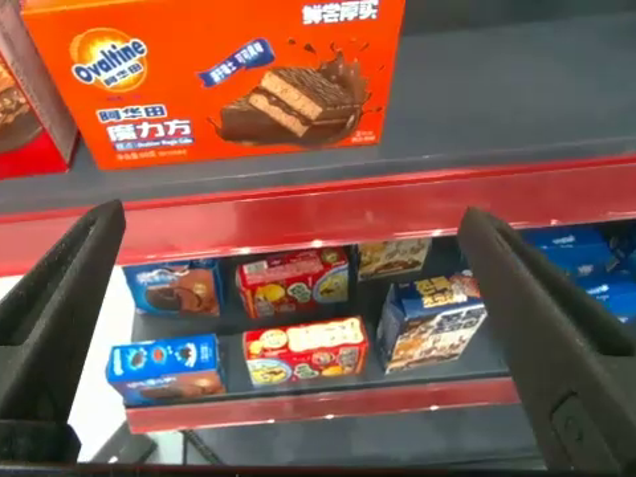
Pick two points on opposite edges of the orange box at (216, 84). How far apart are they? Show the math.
True size ≈ 17.2 cm
Endpoints: (57, 84), (390, 84)
Apparent size = 390 − 57 = 333 px
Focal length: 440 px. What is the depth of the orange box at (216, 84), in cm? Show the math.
Distance = focal length × true size ÷ apparent size = 440 × 17.2 ÷ 333 = 22.7 cm
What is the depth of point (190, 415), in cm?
60.8
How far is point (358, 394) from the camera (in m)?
0.59
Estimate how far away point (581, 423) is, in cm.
7.4
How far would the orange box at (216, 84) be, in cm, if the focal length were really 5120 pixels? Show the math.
Distance = focal length × true size ÷ apparent size = 5120 × 17.2 ÷ 333 = 264.5 cm
